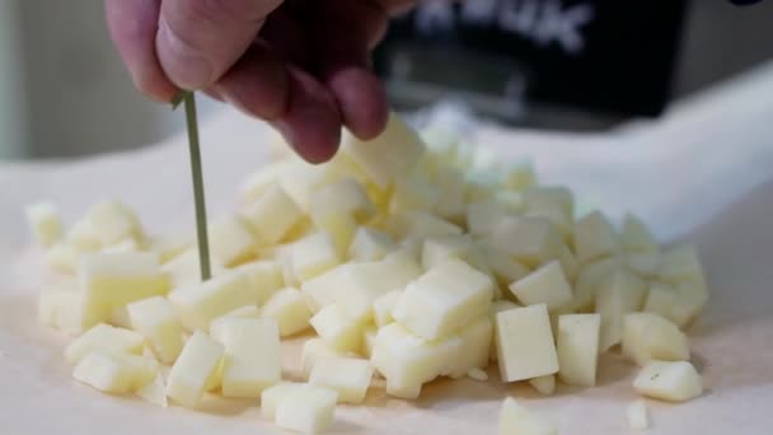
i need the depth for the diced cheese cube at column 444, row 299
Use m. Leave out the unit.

0.276

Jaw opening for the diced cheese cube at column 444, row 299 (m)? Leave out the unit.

0.013

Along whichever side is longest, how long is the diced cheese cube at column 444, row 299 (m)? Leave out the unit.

0.020

